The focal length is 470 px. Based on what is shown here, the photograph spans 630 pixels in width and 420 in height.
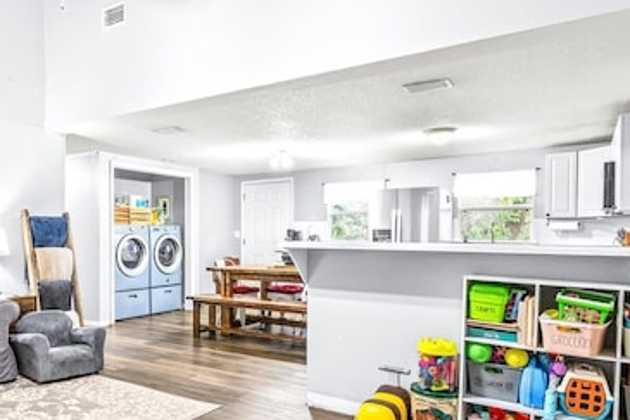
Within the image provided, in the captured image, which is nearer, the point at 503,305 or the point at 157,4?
the point at 503,305

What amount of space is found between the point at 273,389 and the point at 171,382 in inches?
31.3

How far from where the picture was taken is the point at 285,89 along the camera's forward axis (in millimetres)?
3408

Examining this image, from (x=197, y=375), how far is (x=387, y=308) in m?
1.72

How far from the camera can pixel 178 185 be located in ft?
24.3

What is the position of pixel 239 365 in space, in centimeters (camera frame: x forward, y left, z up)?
(405, 69, -138)

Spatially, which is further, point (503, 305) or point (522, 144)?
point (522, 144)

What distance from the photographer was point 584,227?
6.16 m

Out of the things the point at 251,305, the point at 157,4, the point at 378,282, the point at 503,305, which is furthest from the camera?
the point at 251,305

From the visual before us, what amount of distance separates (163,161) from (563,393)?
18.5 feet

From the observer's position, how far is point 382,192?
22.0ft

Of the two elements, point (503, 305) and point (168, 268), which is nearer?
point (503, 305)

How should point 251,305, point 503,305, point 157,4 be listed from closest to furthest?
1. point 503,305
2. point 157,4
3. point 251,305

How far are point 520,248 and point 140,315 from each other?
5159mm

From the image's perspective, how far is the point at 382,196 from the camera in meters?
6.69

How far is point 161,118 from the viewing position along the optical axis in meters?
4.11

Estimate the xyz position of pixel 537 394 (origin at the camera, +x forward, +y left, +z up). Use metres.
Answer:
(2.40, -1.00, -0.87)

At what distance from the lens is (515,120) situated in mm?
4925

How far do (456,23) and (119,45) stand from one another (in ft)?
8.84

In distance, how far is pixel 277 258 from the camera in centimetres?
822

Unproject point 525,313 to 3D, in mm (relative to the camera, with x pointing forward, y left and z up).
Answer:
(2482, -976, -508)

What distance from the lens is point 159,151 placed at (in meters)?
5.77

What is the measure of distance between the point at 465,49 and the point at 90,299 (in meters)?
5.06
